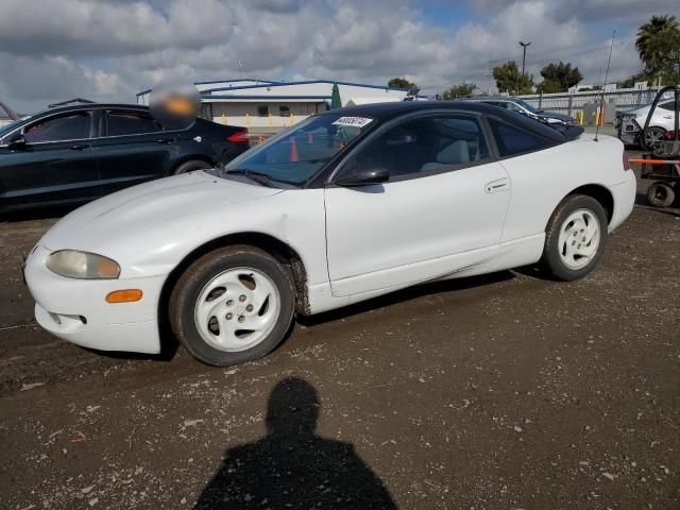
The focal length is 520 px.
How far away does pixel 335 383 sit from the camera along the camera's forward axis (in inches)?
115

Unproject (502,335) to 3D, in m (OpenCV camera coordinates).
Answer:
(1.08, 0.53, 3.45)

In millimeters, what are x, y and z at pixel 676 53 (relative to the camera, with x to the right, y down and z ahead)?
(27457, -16439, 42438)

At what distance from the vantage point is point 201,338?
2975 mm

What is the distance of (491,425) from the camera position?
250 cm

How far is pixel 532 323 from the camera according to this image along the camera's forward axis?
3.62 metres

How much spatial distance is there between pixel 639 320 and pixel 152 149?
6194mm

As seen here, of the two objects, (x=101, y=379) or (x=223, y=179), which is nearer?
(x=101, y=379)

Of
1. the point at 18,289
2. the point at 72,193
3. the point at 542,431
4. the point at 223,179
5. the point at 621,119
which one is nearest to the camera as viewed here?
the point at 542,431

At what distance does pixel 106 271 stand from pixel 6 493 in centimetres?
109

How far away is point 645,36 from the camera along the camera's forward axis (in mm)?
51125

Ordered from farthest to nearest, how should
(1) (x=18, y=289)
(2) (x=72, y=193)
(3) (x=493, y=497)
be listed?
1. (2) (x=72, y=193)
2. (1) (x=18, y=289)
3. (3) (x=493, y=497)

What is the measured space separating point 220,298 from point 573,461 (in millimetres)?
1968

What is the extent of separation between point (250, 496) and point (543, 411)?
4.86 ft

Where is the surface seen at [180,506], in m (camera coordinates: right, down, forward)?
(-0.63, 0.99, 2.05)

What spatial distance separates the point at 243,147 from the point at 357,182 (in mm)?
5028

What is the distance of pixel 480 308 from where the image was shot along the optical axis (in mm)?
3889

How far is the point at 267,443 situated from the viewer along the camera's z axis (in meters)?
2.42

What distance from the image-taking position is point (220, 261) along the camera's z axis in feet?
9.61

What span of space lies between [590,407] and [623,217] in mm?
2481

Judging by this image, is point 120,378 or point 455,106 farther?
point 455,106

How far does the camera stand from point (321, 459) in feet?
7.54

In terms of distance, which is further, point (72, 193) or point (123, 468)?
point (72, 193)
